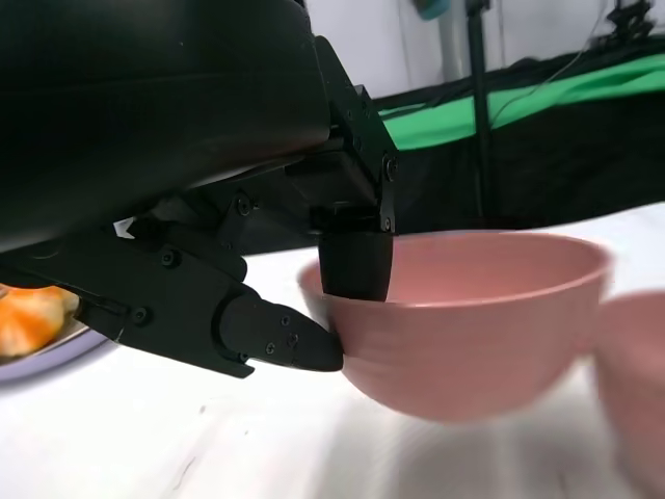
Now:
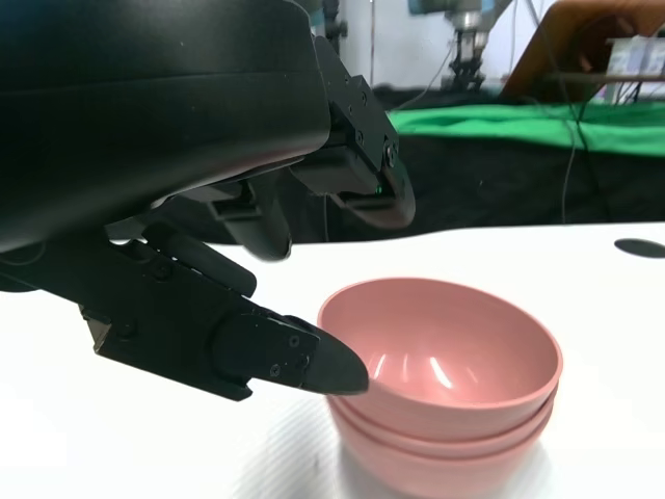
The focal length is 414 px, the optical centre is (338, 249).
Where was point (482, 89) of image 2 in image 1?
[653, 38]
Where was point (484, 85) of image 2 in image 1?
[655, 32]
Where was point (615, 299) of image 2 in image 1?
out of view
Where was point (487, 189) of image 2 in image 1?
out of view
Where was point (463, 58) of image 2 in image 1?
[626, 5]
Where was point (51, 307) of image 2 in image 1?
hidden
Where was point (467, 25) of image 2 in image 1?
out of view
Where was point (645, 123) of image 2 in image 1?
out of view
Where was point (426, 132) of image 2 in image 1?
[595, 96]
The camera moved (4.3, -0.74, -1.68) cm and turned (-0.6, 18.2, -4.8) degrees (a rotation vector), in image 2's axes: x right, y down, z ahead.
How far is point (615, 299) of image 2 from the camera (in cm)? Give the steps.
Match in image 1: out of view, so can't triangulate
Depth ≈ 38.4 cm
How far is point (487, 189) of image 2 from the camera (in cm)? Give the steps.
Match in image 1: out of view, so can't triangulate
Depth ≈ 79.8 cm
